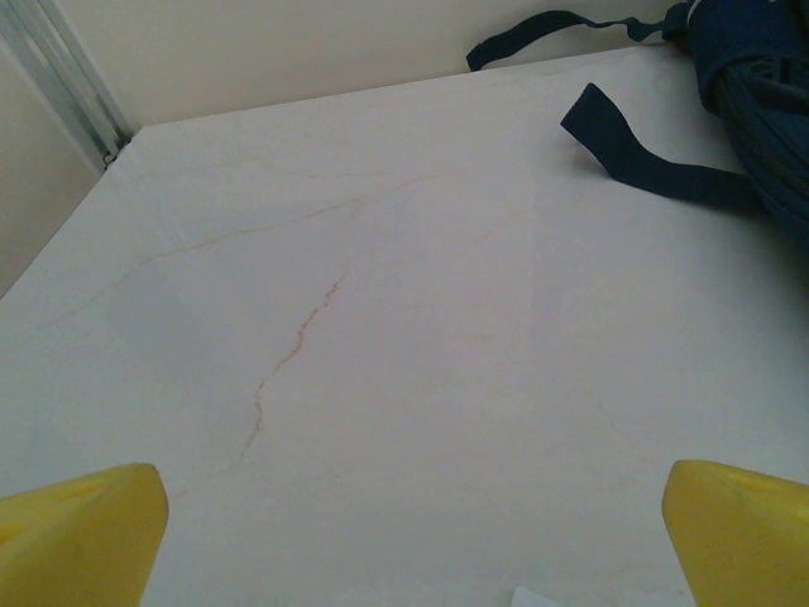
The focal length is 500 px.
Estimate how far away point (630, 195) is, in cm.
25.1
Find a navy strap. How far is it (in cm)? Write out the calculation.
Location: (594, 120)
Edges: (570, 111), (734, 210)
Apparent size = √((734 - 570)² + (210 - 111)²) = 192 px
Physical size ≈ 9.2 cm
Distance from the camera = focal length × physical size / apparent size = 500 × 9.2 / 192 = 24.0 cm
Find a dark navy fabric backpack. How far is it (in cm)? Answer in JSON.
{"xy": [748, 44], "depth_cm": 23.4}
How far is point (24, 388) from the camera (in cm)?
23.7
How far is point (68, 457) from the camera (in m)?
0.204
